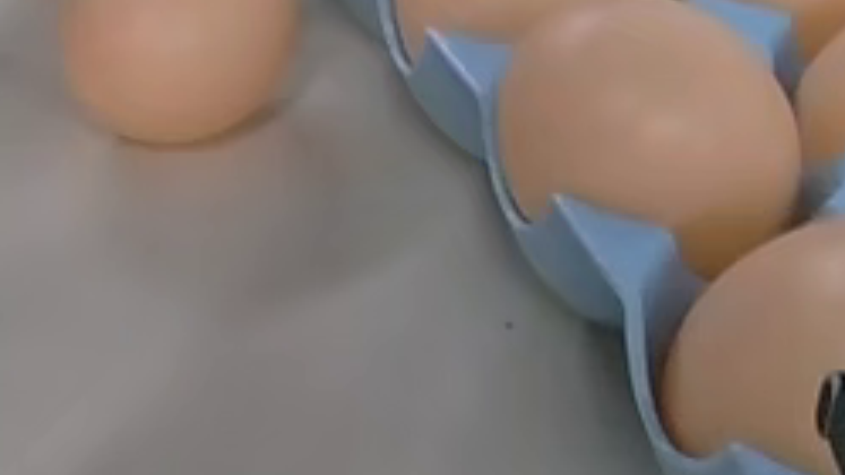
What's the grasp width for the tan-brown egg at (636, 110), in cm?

Around 4.6 centimetres across.

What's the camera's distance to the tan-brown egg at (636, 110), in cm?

Roughly 19.0 centimetres from the viewpoint.

